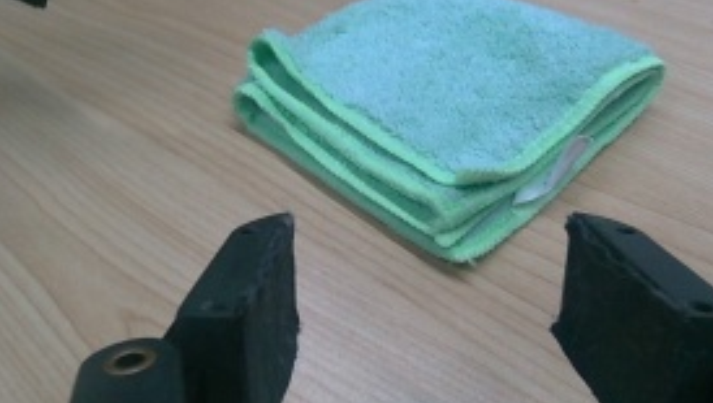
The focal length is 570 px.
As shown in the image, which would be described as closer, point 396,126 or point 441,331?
point 441,331

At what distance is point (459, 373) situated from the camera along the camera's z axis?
0.15m

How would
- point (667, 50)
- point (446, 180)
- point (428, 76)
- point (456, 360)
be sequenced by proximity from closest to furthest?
point (456, 360)
point (446, 180)
point (428, 76)
point (667, 50)

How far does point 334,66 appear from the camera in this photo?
0.23m

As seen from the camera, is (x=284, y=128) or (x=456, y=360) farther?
(x=284, y=128)

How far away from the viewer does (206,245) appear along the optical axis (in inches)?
7.40

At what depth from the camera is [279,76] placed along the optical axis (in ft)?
0.73

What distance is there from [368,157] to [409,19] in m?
0.09

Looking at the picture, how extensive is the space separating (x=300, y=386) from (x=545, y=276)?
78mm

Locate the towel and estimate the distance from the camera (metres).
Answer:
(456, 94), 0.209 metres

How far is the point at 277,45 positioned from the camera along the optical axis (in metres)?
0.23

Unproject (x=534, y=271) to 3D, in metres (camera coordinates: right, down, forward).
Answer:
(0.054, 0.021, 0.169)

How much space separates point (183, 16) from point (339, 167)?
172 millimetres

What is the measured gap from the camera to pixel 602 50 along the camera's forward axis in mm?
212

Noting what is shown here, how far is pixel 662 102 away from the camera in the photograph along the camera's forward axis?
0.746 feet

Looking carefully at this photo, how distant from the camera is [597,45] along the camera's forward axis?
0.702ft

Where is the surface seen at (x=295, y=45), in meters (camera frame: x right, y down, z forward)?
(-0.025, -0.065, 0.240)
